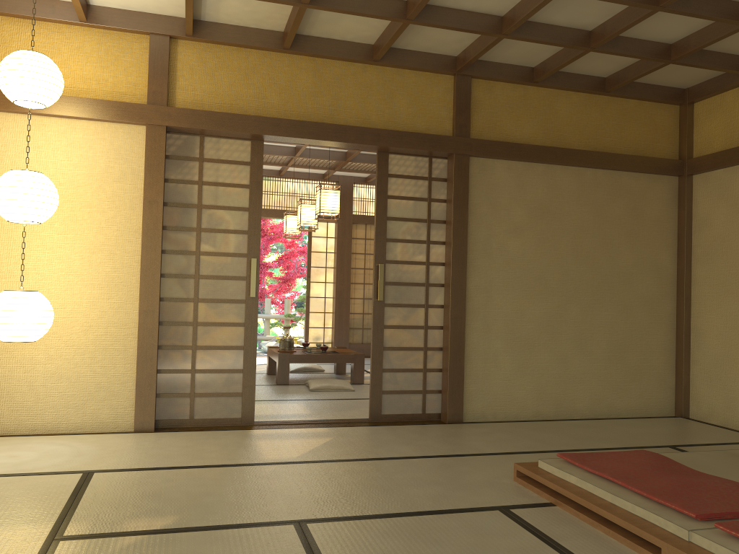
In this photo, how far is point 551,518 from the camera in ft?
9.87

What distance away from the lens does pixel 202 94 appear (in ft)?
15.8

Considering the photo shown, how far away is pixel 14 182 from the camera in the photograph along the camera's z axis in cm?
370

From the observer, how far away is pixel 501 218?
5.47m

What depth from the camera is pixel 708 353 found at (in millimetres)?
5664

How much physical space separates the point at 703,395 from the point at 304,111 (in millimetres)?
4265

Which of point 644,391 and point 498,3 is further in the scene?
point 644,391

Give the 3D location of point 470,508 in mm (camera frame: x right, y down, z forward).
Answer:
(489, 1127, 3110)

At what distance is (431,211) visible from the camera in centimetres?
544

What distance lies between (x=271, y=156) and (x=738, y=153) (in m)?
5.88

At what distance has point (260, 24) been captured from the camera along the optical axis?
4791 millimetres

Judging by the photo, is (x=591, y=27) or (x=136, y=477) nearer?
(x=136, y=477)

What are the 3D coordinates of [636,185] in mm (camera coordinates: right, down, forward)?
(2448, -842, 5860)

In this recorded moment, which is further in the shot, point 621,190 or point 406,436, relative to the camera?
point 621,190

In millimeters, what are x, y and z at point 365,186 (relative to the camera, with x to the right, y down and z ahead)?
(-66, -1517, 10721)

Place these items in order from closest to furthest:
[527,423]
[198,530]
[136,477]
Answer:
[198,530] → [136,477] → [527,423]

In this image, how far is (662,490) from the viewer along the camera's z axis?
9.54 ft

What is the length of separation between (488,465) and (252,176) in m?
2.77

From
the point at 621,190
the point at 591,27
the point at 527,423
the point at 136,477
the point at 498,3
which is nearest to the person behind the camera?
the point at 136,477

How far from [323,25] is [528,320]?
2931mm

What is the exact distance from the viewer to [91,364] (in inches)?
180

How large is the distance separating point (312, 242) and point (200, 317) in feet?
18.8

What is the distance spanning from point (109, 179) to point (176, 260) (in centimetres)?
74
